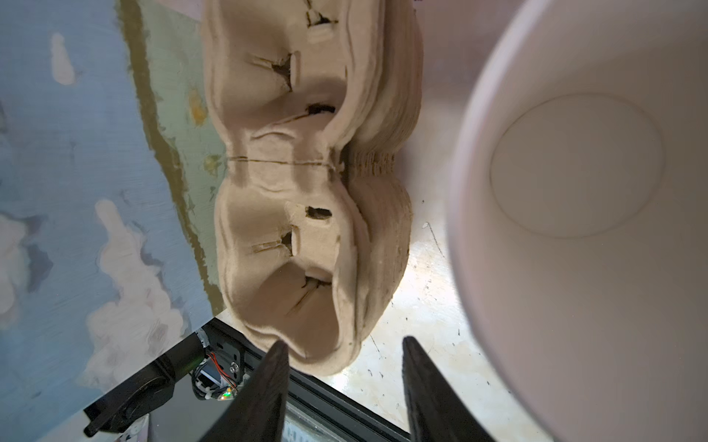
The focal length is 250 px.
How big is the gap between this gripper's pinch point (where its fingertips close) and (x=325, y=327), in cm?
5.8

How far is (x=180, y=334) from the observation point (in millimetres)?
179

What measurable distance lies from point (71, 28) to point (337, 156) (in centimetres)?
14.4

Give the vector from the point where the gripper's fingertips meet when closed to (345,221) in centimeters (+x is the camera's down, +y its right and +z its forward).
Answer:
(-4.7, 0.0, 1.9)

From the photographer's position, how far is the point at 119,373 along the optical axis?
0.478 feet

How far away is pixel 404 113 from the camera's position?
0.137 meters

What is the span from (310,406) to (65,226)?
356mm

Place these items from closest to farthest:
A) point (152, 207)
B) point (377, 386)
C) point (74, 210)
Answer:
point (74, 210) → point (152, 207) → point (377, 386)

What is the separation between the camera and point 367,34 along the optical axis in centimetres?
9.9

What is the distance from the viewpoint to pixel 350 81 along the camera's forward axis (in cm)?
10.4

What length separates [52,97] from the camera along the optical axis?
0.118 metres

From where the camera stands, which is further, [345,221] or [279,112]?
[279,112]

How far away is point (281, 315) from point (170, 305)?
82 millimetres

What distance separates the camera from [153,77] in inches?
6.14

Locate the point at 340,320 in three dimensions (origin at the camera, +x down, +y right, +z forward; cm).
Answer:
(4.9, -0.2, 12.2)

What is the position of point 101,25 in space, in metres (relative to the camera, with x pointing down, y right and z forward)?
(-0.092, -0.130, 0.131)

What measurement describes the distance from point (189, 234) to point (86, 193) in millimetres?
63

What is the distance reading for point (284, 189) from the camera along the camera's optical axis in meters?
0.130

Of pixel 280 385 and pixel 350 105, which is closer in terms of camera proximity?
pixel 280 385

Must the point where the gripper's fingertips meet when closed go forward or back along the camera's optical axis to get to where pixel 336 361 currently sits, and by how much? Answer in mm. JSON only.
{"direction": "forward", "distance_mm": 34}

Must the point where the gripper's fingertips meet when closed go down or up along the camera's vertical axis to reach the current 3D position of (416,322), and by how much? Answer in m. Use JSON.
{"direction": "down", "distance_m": 0.057}

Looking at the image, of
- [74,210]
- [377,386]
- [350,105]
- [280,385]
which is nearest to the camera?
[280,385]

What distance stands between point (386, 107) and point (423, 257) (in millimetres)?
165

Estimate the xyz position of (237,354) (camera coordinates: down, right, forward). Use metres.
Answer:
(0.211, -0.172, 0.395)

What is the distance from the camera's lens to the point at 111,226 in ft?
0.467

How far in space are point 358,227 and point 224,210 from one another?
0.087m

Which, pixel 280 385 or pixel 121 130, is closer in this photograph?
pixel 280 385
